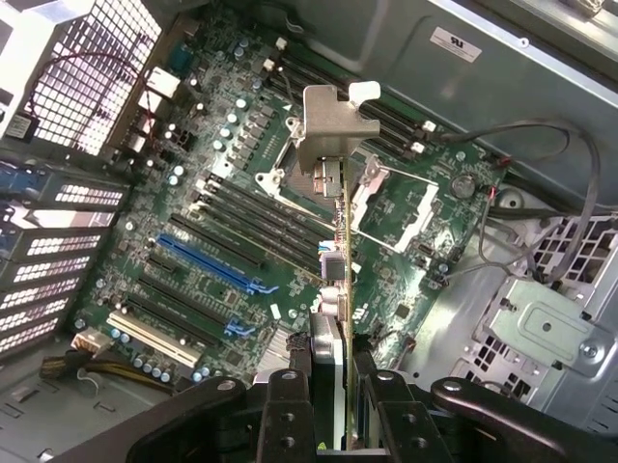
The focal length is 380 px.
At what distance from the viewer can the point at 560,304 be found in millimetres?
262

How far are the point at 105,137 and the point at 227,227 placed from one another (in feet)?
0.39

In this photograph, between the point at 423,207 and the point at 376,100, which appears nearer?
the point at 423,207

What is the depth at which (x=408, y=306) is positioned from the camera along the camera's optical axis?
34.0cm

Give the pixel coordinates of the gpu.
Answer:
[340, 246]

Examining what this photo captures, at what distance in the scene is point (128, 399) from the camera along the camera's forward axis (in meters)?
0.31

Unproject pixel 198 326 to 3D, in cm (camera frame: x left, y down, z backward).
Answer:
(9.8, 8.1, -33.9)

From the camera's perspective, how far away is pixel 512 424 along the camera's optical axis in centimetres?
8.7

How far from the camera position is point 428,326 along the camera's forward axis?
358 mm

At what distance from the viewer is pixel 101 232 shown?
0.32m

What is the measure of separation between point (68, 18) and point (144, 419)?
20.2 centimetres

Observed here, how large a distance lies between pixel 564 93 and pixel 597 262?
13.9cm

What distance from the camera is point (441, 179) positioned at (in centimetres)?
33.7

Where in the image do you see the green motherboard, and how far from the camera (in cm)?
(233, 183), 33.4 cm

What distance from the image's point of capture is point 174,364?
0.34 meters

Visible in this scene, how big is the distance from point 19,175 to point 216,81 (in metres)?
0.17

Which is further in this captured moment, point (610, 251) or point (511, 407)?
point (610, 251)

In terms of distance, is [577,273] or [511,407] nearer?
[511,407]

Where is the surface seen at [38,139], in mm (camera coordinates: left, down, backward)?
(164, -59, -229)
